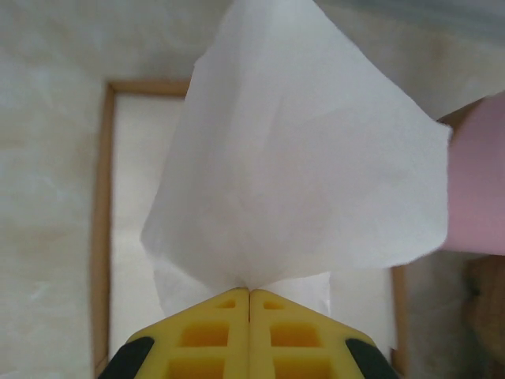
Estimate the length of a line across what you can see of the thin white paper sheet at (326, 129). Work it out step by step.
Physical size ≈ 9.0 cm
Opposite edges: (279, 279), (354, 45)
Size in pixels = √((354 − 279)² + (279 − 45)²) = 246 px
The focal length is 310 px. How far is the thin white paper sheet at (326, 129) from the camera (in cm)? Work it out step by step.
Depth = focal length × physical size ÷ size in pixels = 310 × 9.0 ÷ 246 = 11.3 cm
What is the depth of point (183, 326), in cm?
7.0
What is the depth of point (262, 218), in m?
0.10
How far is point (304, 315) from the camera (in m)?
0.07
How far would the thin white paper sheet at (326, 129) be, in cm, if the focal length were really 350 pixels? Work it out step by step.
Depth = focal length × physical size ÷ size in pixels = 350 × 9.0 ÷ 246 = 12.8 cm
